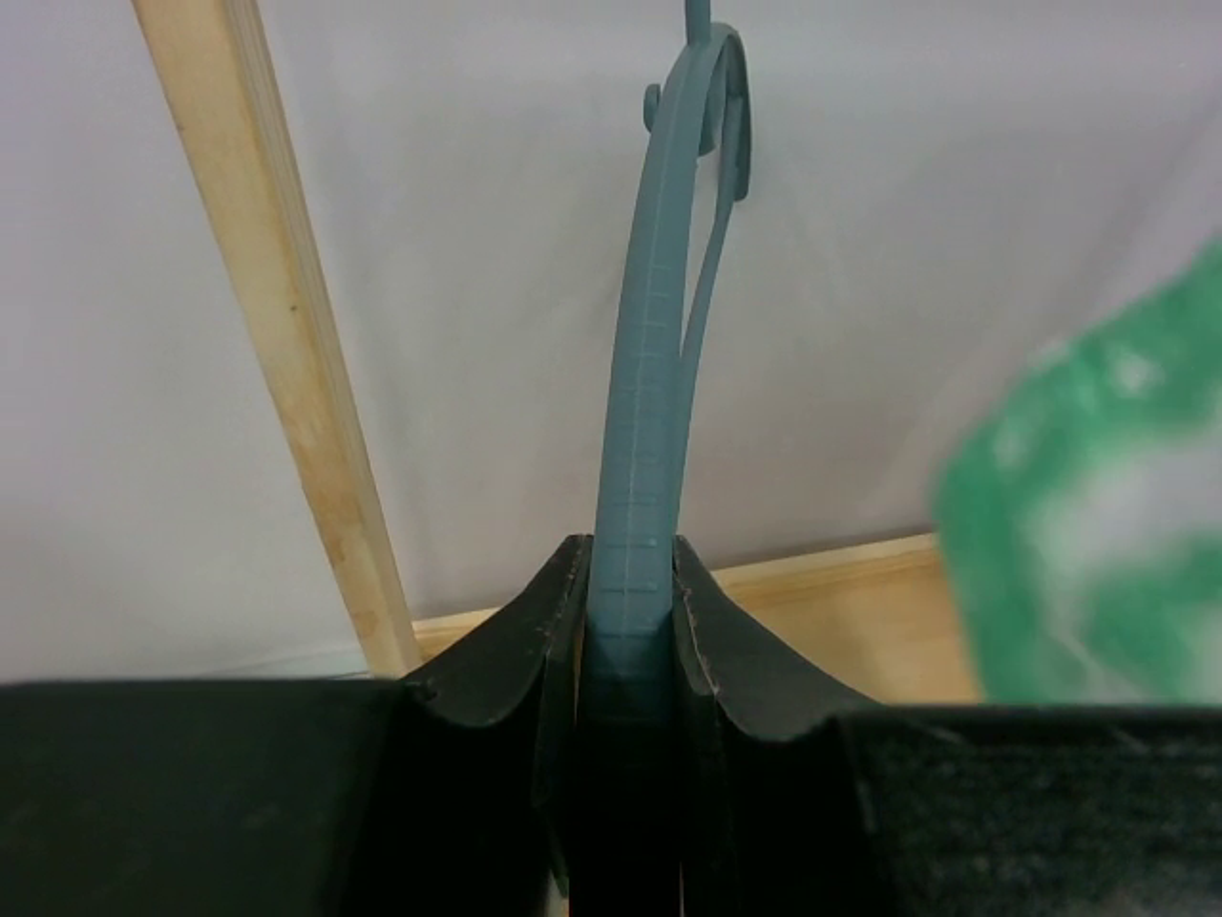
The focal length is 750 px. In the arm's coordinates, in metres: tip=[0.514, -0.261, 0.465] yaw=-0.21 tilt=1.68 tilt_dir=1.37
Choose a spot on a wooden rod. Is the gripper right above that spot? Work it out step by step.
Wooden rod: at (205, 42)
Where the gripper would land: (625, 555)
Gap right in the picture ≈ -0.095 m
Gap up in the picture ≈ 0.077 m
Picture right, in the arm's axes = (cos(yaw), sin(yaw)) = (cos(-0.21), sin(-0.21)) = (0.978, -0.208)
Picture up, in the arm's axes = (-sin(yaw), cos(yaw)) = (0.208, 0.978)
Move = gap right * picture right + gap up * picture up = -0.095 * (0.978, -0.208) + 0.077 * (0.208, 0.978) = (-0.077, 0.095) m
Target = tip + move = (0.514, -0.261) + (-0.077, 0.095) = (0.437, -0.166) m
Length of the move = sqrt((-0.077)^2 + 0.095^2) = 0.122 m
Lined up (within 0.02 m)? 0.122 >= 0.02, so no
